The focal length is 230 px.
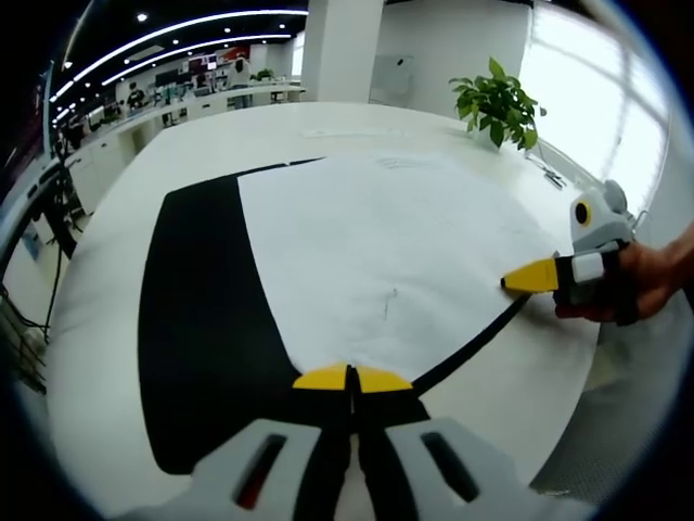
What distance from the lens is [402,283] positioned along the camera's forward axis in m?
0.17

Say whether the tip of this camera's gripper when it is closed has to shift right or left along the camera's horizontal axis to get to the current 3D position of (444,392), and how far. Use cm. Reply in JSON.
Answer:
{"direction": "right", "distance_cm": 5.5}

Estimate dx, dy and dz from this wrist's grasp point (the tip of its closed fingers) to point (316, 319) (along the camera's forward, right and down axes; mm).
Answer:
(24, -25, -21)

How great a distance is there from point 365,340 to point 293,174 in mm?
230

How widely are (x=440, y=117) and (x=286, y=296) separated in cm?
141.6

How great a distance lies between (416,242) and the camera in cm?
19.9

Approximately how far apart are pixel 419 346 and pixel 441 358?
1.8cm

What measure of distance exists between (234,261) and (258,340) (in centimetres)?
7.3

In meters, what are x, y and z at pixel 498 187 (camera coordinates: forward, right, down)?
(0.373, 0.300, -0.148)

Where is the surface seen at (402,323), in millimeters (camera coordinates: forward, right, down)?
(142, 35, 41)

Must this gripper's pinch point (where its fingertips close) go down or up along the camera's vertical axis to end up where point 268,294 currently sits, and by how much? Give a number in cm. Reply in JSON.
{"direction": "up", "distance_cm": 3.5}

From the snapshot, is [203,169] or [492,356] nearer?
[492,356]

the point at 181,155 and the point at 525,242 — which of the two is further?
the point at 181,155

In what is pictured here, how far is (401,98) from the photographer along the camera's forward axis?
2560mm

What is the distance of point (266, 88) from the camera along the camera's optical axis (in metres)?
1.84

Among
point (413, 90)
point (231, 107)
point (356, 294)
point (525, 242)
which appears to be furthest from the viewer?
point (231, 107)

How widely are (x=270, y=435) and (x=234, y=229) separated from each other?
0.19 m

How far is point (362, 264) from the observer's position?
0.18 metres

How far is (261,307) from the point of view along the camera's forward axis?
143 millimetres

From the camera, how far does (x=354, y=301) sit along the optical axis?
0.496ft

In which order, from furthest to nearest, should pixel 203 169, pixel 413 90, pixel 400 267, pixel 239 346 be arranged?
pixel 413 90 > pixel 203 169 > pixel 400 267 > pixel 239 346

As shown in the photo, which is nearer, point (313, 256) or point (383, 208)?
point (313, 256)

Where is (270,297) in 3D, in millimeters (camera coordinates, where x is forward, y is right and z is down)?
(147, -53, 25)

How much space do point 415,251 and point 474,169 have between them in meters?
0.36

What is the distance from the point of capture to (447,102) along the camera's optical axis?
6.788 ft

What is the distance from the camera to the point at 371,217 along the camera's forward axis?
21.9 cm

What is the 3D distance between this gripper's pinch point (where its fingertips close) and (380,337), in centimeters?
2.7
